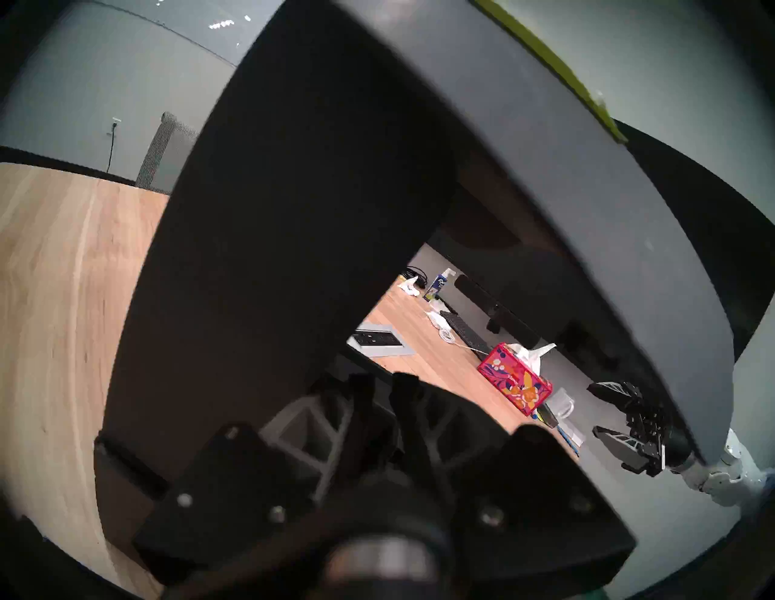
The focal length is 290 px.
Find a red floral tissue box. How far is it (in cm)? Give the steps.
Location: (501, 367)
Edge pixels: (489, 353), (542, 402)
Apparent span = √((542 − 489)² + (402 − 353)²) = 72 px
Real span ≈ 22.8 cm
Distance from the camera = focal length × real span / apparent span = 290 × 22.8 / 72 = 91.8 cm
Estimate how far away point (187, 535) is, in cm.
4.5
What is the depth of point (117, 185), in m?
0.571
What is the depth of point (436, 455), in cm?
7.3
